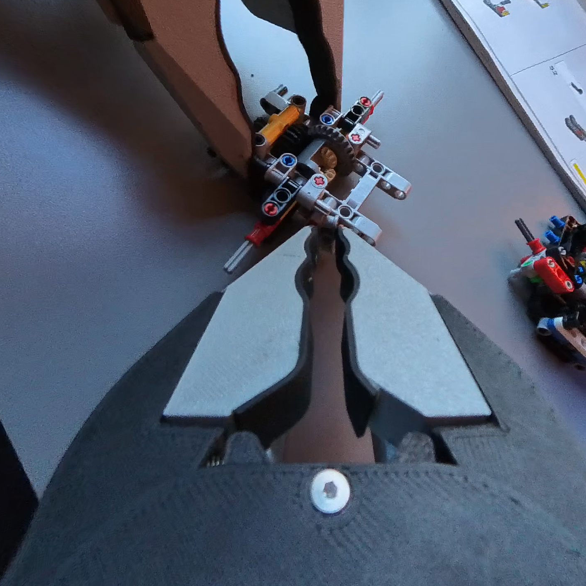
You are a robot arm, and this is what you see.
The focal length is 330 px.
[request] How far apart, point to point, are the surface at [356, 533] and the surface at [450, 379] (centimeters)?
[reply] That's roughly 3.6 centimetres.
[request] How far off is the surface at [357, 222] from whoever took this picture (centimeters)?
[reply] Depth: 14.3 centimetres.
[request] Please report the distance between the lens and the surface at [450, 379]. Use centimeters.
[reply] It's about 7.0 centimetres away.
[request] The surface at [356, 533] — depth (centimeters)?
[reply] Around 4.8 centimetres.
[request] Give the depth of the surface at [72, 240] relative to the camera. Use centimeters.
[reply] I'd say 13.6 centimetres.
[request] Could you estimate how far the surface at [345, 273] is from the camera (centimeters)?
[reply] Roughly 10.8 centimetres from the viewpoint.
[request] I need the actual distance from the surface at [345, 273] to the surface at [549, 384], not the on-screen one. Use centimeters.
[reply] Looks like 16.4 centimetres.
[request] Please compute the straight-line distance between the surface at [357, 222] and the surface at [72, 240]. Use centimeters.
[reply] Just about 11.3 centimetres.
